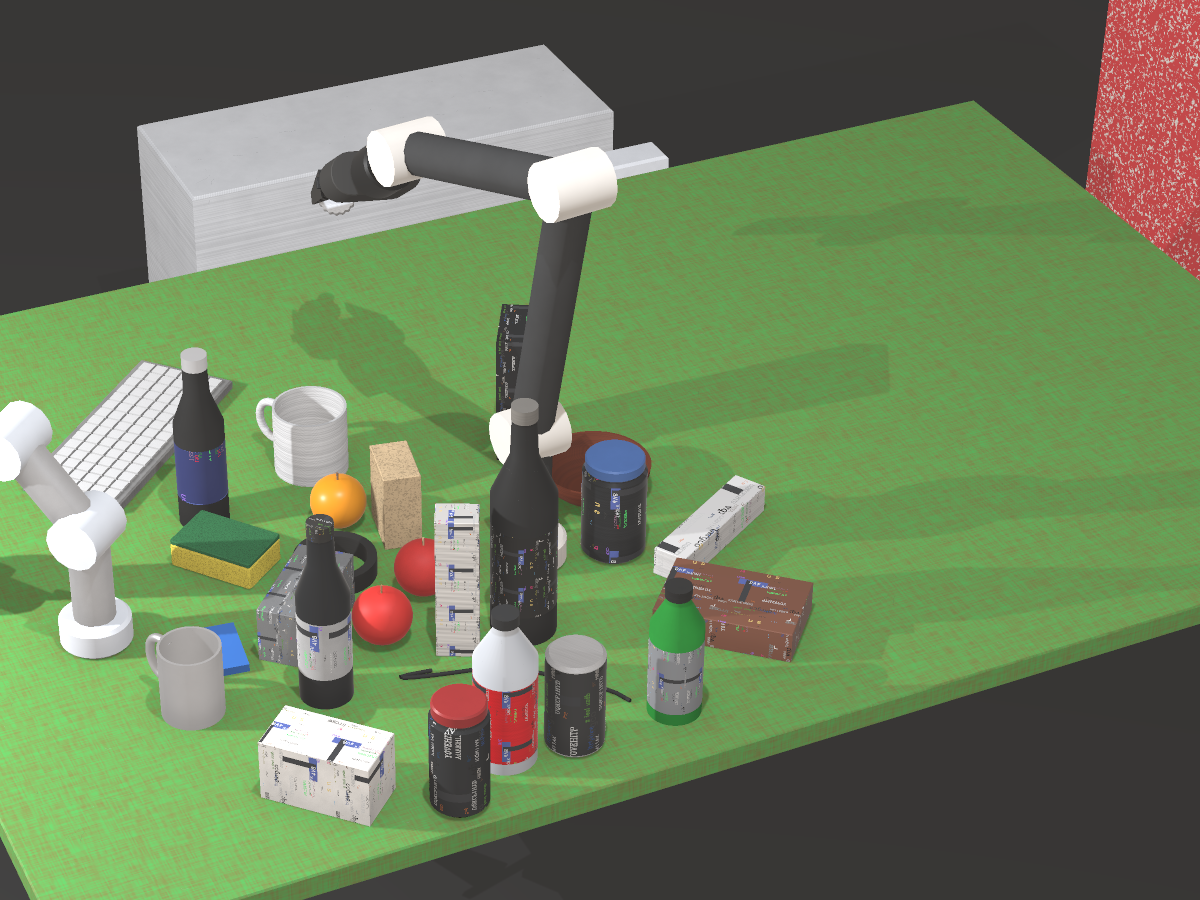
<question>What's the distance from my viewpoint to the sponge located at (225, 549)?
(A) 18 feet
(B) 30 feet
(C) 11 feet</question>
<answer>C</answer>
<question>If I'm looking through this camera, how far away is the mug located at (307, 433)?
(A) 12 feet
(B) 18 feet
(C) 27 feet
(D) 40 feet</question>
<answer>A</answer>
<question>How long would a straight line from the point at (359, 218) to the bottle located at (323, 622) be?
(A) 3 feet
(B) 5 feet</question>
<answer>B</answer>
<question>Camera distance of the point at (771, 506)?
(A) 26 feet
(B) 55 feet
(C) 12 feet</question>
<answer>C</answer>
<question>Give the depth of the point at (359, 218) relative to the camera.
(A) 16 feet
(B) 55 feet
(C) 29 feet</question>
<answer>A</answer>
